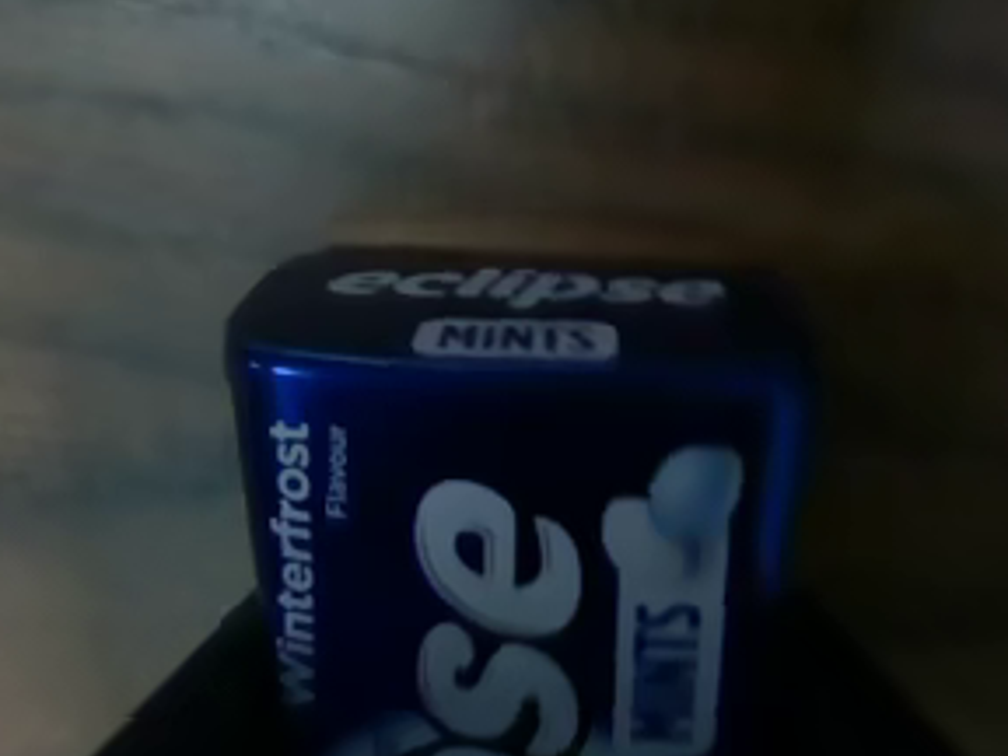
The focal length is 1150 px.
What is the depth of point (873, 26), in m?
0.087
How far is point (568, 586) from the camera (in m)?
0.069
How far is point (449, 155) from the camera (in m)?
0.092
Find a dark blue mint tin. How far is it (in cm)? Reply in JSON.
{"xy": [523, 418], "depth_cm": 6.7}
